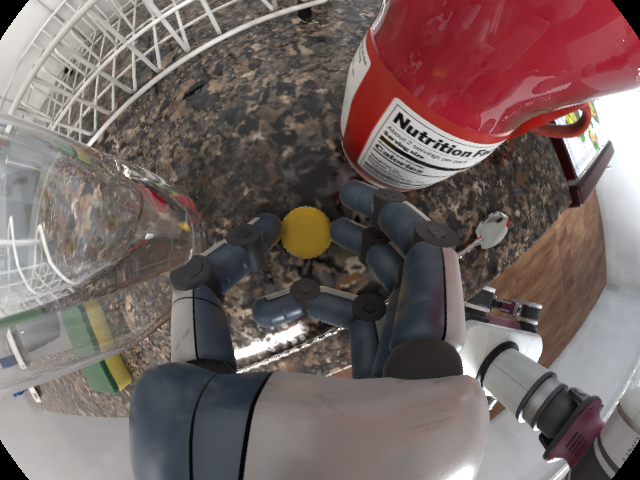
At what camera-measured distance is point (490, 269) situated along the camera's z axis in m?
0.147

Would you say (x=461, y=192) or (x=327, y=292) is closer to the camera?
(x=327, y=292)

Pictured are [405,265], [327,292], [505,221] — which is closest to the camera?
[405,265]

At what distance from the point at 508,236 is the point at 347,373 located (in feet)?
3.863

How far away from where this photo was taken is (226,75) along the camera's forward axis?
0.144 meters

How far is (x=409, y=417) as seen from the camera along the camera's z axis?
2.5 centimetres

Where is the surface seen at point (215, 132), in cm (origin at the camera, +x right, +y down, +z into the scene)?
(-7.9, -8.1, 14.6)

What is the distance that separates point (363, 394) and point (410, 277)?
39 mm

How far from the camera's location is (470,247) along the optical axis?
14.0 cm

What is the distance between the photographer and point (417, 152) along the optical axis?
0.076 m

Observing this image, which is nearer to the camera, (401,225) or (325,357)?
(401,225)

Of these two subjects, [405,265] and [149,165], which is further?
[149,165]

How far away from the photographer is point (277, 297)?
0.111 m

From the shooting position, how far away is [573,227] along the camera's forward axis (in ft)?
3.413

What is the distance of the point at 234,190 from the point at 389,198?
0.104m

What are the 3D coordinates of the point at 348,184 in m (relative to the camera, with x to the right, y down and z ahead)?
(0.015, -0.029, 0.114)

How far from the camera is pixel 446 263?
0.061 metres

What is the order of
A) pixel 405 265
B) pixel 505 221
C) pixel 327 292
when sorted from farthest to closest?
pixel 505 221 → pixel 327 292 → pixel 405 265

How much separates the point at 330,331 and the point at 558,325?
2.325 m

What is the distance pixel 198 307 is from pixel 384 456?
7.3cm

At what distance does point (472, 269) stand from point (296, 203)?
0.141m

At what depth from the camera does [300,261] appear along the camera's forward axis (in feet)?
0.485

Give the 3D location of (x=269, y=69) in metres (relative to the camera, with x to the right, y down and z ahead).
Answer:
(-0.041, -0.137, 0.144)
